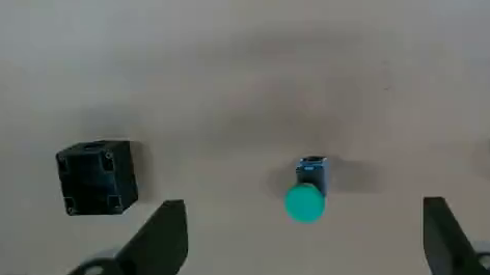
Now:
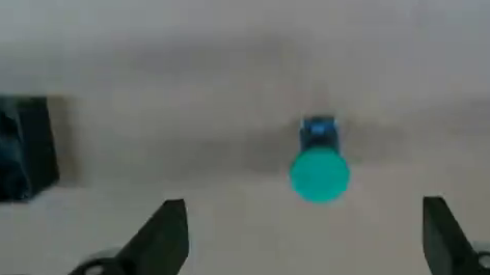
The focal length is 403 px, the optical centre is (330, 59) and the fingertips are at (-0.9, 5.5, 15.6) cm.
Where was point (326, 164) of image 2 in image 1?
[308, 197]
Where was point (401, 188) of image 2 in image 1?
[374, 215]
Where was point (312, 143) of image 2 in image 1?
[303, 180]
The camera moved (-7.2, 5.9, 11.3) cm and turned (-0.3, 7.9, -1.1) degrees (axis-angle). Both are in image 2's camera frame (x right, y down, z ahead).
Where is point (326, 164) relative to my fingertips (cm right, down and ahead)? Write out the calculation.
In image 1: (308, 197)
Lens distortion: small
With the camera's turn undone = (308, 197) rotated by (0.3, -7.9, 1.1) degrees = (249, 196)
Disparity in x = 249 - 326 = -77 px
Pixels from centre = 249 - 330 = -81 px
Depth = (focal length · move right - pixels from centre · move ahead) / disparity = (403 · (-7.2) - (-81) · 11.3) / (-77) = (-2901.6 - (-915.3)) / (-77) = -1986.3 / (-77) = 25.8 cm
Right of the camera = (x - centre x) · depth / focal length = (326 - 330) · 25.8 / 403 = -0.3 cm
Down from the camera = (y - centre y) · depth / focal length = (164 - 59) · 25.8 / 403 = 6.7 cm
Offset = (right, down, depth) - fingertips = (-0.3, 6.7, 25.8) - (-0.9, 5.5, 15.6) = (0.6, 1.2, 10.2) cm
If I closed now, would that point be between the fingertips? no
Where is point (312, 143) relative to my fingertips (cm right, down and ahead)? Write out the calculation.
In image 1: (303, 180)
Lens distortion: small
With the camera's turn undone = (303, 180) rotated by (0.3, -7.9, 1.1) degrees = (244, 179)
Disparity in x = 244 - 312 = -68 px
Pixels from centre = 244 - 330 = -86 px
Depth = (focal length · move right - pixels from centre · move ahead) / disparity = (403 · (-7.2) - (-86) · 11.3) / (-68) = (-2901.6 - (-971.8)) / (-68) = -1929.8 / (-68) = 28.4 cm
Right of the camera = (x - centre x) · depth / focal length = (312 - 330) · 28.4 / 403 = -1.3 cm
Down from the camera = (y - centre y) · depth / focal length = (143 - 59) · 28.4 / 403 = 5.9 cm
Offset = (right, down, depth) - fingertips = (-1.3, 5.9, 28.4) - (-0.9, 5.5, 15.6) = (-0.4, 0.4, 12.8) cm
If I closed now, would that point be between the fingertips? no
